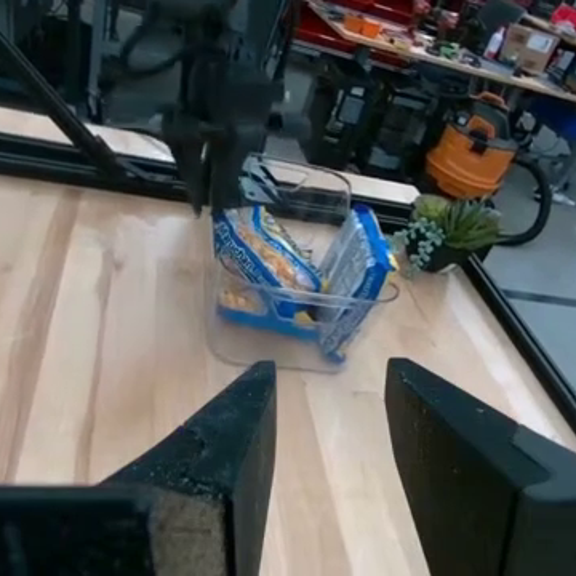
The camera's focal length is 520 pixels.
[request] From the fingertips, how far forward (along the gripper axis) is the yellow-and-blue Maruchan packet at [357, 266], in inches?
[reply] ~13.6 in.
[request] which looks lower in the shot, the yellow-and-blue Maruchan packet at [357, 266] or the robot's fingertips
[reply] The robot's fingertips.
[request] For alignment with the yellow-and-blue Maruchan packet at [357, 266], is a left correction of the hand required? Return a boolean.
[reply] False
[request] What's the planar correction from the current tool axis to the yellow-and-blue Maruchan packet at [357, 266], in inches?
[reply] Right by 2.3 in / down by 3.4 in.
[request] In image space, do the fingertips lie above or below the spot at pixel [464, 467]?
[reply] Above.
